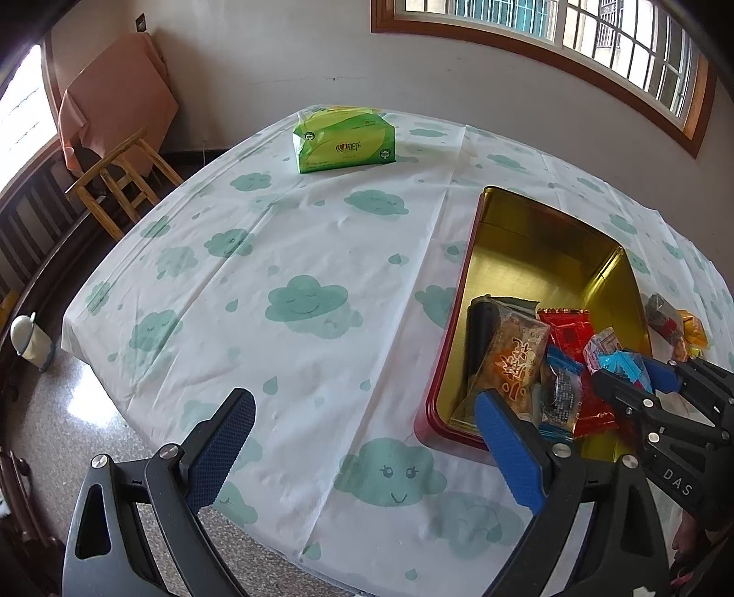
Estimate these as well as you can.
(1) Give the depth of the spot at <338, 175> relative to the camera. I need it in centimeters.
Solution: 33.5 cm.
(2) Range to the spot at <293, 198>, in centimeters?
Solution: 30.6 cm.
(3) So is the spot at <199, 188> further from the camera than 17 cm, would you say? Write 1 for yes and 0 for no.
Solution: 1
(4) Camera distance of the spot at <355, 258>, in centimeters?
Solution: 25.2 cm.
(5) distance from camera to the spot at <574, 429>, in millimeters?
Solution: 138 mm.
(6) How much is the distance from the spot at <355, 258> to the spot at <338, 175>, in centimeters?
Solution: 15.5 cm.
